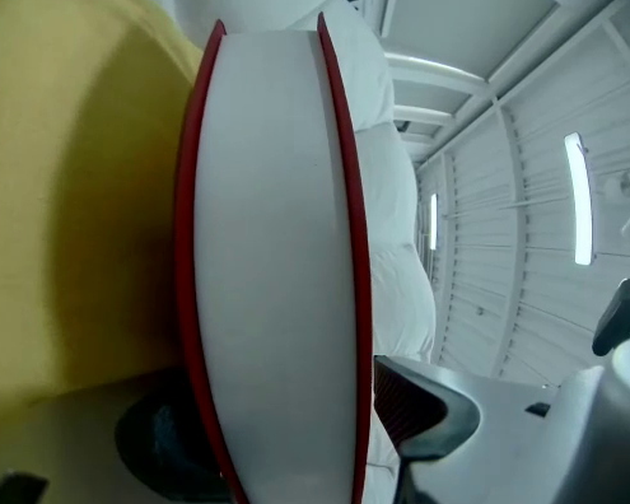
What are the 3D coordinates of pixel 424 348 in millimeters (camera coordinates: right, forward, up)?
(250, 376, -214)

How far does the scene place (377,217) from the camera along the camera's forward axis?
13.11 inches

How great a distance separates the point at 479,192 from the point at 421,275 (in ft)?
11.995

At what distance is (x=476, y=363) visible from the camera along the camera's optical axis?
2479 mm

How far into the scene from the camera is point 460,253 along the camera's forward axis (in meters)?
3.320

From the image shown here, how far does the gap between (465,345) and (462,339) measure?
0.138 m

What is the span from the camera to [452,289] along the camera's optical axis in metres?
3.498

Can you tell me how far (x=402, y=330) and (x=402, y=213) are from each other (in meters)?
0.233

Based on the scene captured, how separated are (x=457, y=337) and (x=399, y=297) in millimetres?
4163

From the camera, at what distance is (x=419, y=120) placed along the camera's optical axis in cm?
290.2

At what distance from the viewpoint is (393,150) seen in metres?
0.341

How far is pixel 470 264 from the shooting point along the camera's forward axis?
3013mm

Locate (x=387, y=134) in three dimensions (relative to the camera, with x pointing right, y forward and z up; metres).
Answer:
(0.138, 0.329, 0.225)

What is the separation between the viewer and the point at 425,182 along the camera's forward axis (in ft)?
14.243

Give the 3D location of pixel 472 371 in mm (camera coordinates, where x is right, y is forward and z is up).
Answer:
(2824, 2522, -2044)

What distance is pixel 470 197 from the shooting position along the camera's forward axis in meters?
2.995
